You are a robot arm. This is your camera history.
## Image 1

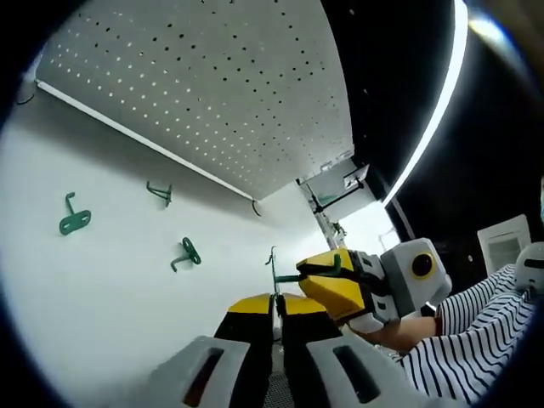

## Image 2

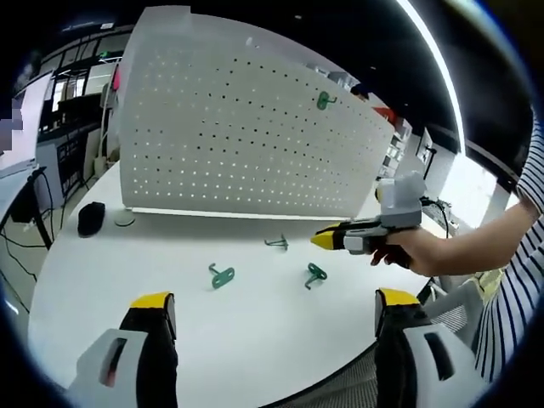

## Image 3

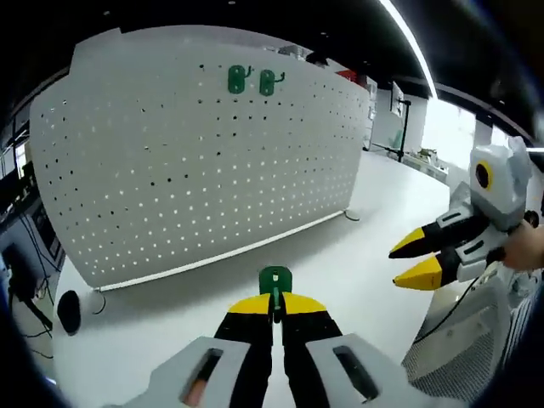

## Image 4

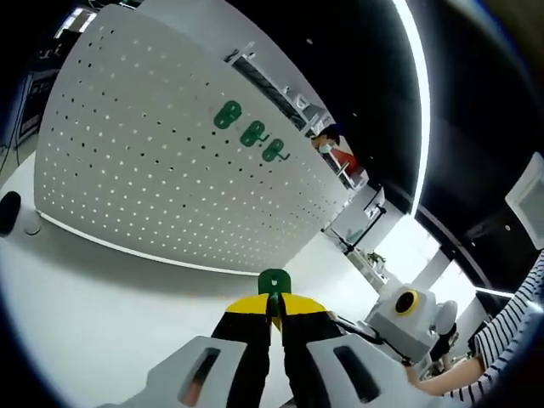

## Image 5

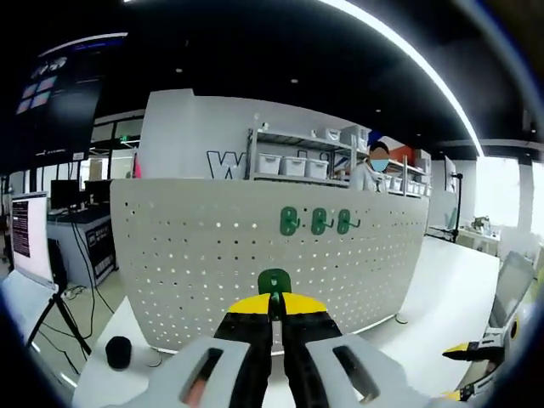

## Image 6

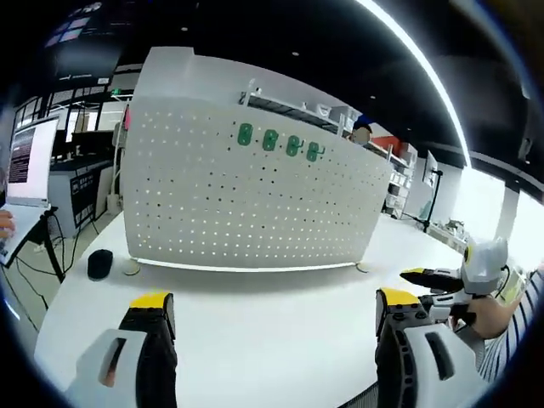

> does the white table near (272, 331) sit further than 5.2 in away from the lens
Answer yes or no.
yes
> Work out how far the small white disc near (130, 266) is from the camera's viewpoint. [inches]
about 12.1 in
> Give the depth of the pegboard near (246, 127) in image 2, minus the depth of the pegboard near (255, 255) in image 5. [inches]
2.1 in
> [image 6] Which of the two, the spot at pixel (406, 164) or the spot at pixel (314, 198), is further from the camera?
the spot at pixel (406, 164)
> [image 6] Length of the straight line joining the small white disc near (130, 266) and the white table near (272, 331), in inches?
about 13.6 in
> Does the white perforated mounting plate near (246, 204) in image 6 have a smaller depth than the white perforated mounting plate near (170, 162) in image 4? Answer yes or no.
no
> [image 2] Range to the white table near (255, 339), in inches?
about 7.4 in
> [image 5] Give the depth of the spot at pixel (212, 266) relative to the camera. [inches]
about 10.1 in
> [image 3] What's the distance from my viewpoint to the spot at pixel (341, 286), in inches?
about 11.7 in
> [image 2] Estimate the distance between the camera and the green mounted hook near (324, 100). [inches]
about 13.2 in
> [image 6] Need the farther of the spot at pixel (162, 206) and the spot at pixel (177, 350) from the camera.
the spot at pixel (162, 206)
